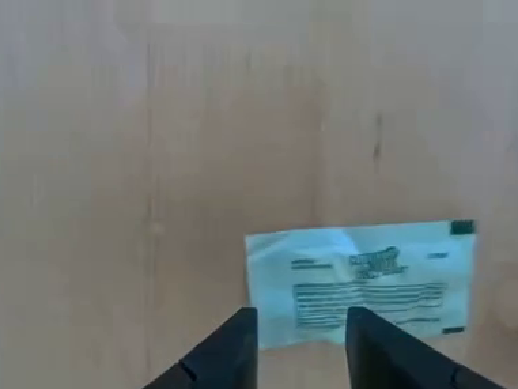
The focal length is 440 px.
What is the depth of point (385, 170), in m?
0.122
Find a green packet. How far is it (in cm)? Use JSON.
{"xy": [393, 269], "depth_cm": 12.7}
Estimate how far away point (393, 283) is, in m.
0.128
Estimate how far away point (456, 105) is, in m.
0.118
